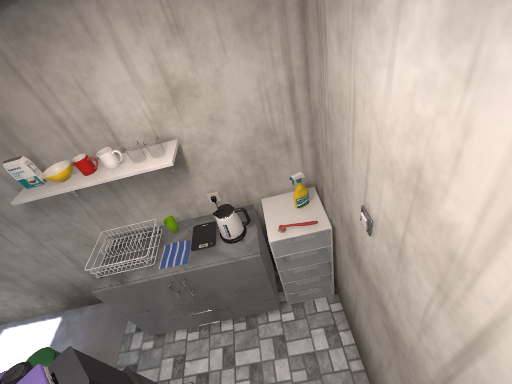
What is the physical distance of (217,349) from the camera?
78.46 inches

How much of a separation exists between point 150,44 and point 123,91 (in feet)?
0.900

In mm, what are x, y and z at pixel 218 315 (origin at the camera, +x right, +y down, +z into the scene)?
(-292, 963, 1987)

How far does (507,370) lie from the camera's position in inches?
17.11

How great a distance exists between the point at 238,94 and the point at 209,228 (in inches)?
35.44

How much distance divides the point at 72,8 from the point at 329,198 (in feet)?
4.953

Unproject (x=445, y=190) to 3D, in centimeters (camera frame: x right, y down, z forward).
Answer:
(35.9, -0.3, 48.3)

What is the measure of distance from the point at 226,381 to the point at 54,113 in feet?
6.593

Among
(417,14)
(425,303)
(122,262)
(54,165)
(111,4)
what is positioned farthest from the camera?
(122,262)

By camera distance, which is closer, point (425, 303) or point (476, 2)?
point (476, 2)

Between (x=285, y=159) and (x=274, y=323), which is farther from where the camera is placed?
(x=274, y=323)

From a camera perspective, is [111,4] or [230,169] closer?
[111,4]

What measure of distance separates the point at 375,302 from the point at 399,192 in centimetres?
66.2

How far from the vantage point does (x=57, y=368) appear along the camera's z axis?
92.3 cm

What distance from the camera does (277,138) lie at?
153.5 centimetres

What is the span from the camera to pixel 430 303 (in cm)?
63.8

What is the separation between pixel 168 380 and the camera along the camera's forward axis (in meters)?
1.910

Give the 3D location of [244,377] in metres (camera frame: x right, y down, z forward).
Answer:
(-0.082, 1.324, 1.818)

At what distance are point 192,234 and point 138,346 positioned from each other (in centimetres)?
120.2

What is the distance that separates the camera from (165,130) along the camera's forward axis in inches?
56.23

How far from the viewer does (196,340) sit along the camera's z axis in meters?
2.077

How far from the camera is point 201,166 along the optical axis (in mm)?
1609

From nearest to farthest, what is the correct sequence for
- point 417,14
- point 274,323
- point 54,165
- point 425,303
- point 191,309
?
point 417,14
point 425,303
point 54,165
point 191,309
point 274,323
